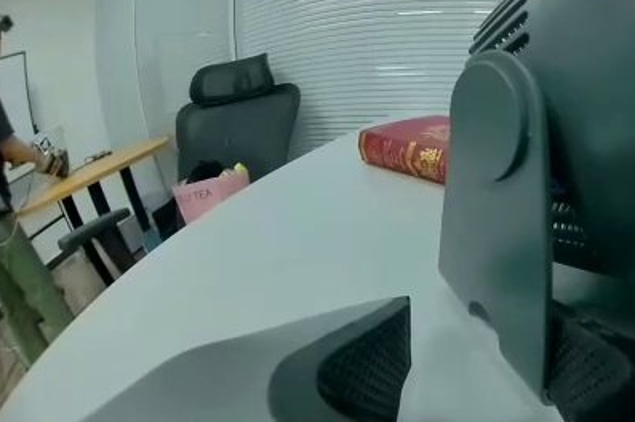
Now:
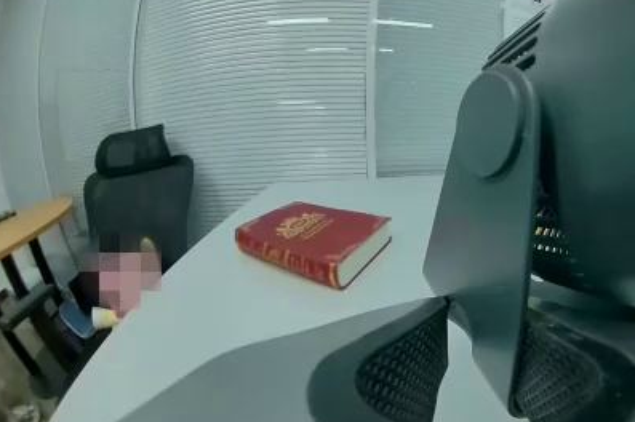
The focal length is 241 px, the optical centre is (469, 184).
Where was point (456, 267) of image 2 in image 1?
moved
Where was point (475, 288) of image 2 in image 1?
moved
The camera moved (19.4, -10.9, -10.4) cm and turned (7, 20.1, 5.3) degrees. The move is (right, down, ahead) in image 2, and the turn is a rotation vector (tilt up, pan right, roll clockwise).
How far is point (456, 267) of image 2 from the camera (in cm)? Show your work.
Same point in image 1: it moved, so can't triangulate
Depth by eye ≈ 10.4 cm
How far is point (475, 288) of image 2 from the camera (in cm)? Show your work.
Same point in image 1: it moved, so can't triangulate
Depth by eye ≈ 9.5 cm
